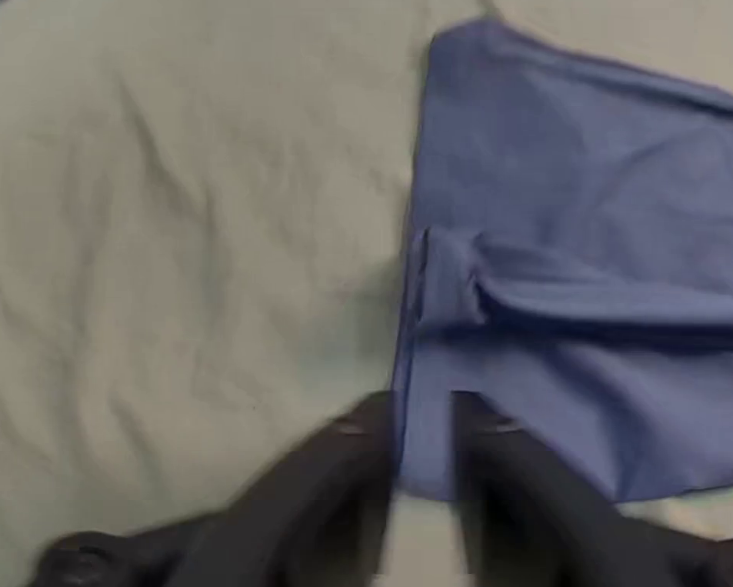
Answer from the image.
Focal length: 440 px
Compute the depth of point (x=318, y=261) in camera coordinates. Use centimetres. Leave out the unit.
20.8

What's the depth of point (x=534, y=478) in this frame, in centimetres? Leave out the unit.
7.3

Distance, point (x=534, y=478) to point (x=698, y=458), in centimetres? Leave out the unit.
13.0

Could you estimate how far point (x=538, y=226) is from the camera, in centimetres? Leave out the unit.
20.7

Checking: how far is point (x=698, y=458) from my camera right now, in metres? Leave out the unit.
0.141

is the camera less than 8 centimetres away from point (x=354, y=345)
No.

